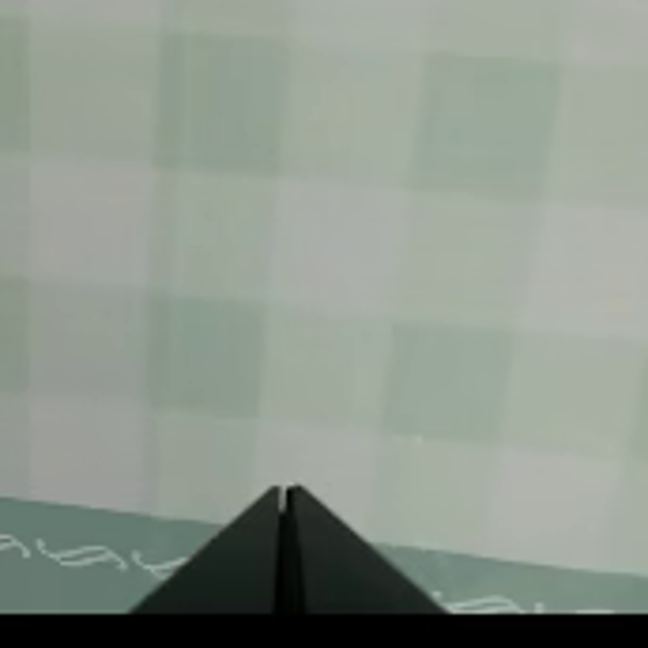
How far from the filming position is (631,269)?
28.7 cm

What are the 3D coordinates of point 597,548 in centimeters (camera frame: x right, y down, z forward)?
(9.6, 7.9, 30.9)

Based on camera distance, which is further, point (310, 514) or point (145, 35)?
point (145, 35)

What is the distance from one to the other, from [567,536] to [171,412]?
0.481 ft

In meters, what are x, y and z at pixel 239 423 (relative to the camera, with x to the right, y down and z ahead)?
(-0.030, 0.035, 0.304)

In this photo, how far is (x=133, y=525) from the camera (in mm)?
319

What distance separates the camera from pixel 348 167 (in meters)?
0.281

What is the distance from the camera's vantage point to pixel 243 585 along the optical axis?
139 mm

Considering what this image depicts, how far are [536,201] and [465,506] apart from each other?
108 millimetres

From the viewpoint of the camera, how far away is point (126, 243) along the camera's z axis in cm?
29.0

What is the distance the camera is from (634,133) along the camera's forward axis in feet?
0.905

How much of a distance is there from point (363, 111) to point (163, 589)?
0.183 m

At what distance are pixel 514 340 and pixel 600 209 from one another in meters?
0.050

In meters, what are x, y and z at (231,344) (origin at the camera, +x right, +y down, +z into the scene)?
(-0.032, 0.007, 0.298)

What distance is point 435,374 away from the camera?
0.976ft

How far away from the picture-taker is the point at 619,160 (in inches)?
10.95

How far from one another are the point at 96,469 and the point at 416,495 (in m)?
0.116

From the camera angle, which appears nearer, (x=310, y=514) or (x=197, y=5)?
(x=310, y=514)

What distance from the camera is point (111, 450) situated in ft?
1.010

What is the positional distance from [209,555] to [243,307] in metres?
0.151
